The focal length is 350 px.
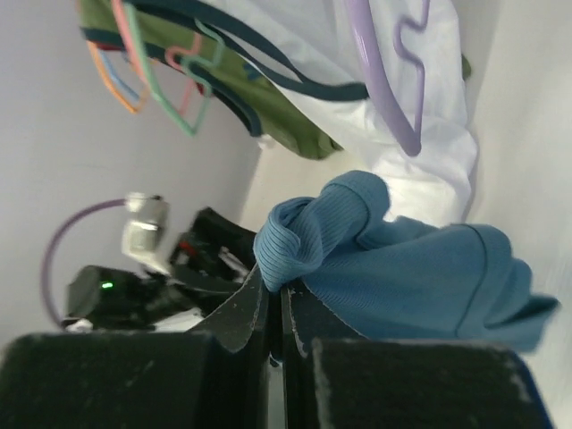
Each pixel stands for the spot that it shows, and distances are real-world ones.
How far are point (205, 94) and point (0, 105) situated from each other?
0.336 metres

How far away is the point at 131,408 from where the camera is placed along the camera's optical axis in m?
0.030

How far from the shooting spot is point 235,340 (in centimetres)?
6.9

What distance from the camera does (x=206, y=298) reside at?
37.3cm

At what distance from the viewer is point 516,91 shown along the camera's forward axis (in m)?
0.483

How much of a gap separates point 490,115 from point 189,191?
2.082ft

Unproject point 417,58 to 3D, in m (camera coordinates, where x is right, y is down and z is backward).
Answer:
(0.189, -0.228, -0.497)

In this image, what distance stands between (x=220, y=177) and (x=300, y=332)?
33.09 inches

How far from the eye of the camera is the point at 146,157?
0.757 m

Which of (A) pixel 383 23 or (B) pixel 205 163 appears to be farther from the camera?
(B) pixel 205 163

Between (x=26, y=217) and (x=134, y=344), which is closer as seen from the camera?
(x=134, y=344)

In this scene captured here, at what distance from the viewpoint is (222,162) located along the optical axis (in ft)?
2.892

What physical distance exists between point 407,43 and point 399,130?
0.153 meters

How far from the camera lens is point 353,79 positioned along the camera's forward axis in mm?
432

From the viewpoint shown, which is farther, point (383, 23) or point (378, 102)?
point (383, 23)

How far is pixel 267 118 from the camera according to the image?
0.595 meters

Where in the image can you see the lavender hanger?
(384,80)

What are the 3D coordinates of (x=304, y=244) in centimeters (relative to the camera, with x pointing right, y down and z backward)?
(0.6, 0.9, -11.8)
